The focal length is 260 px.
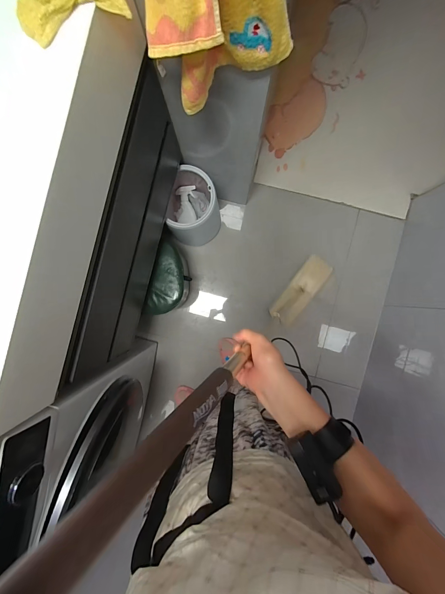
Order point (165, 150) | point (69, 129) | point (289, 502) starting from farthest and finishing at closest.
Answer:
1. point (165, 150)
2. point (69, 129)
3. point (289, 502)

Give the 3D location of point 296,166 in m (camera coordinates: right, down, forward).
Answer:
(0.342, -0.605, 1.229)

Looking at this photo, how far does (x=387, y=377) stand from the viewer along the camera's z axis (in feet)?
3.405

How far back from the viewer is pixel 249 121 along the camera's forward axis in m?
1.002

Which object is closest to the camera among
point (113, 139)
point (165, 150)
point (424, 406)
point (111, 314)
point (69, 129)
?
point (69, 129)

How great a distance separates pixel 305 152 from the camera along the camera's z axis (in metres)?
1.226

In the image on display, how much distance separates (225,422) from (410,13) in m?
1.986

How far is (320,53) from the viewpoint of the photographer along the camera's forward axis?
118.4 cm

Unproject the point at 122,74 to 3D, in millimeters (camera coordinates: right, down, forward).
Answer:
(-169, -373, 444)

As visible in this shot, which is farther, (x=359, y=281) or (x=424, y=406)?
(x=359, y=281)

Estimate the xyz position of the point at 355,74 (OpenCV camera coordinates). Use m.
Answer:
(0.604, -1.011, 1.204)

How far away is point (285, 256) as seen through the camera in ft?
4.085

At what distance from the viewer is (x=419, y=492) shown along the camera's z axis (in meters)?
0.780

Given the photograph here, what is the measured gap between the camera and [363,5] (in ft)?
4.053

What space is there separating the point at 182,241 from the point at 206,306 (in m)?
1.239

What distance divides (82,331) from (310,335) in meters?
0.955

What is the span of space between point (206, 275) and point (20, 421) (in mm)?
921

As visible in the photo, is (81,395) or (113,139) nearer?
(113,139)

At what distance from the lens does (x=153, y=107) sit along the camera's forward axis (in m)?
0.588

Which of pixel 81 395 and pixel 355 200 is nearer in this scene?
pixel 81 395

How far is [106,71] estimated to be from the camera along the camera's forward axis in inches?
15.85

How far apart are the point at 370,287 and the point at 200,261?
0.804 metres

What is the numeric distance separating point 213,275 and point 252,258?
200 mm
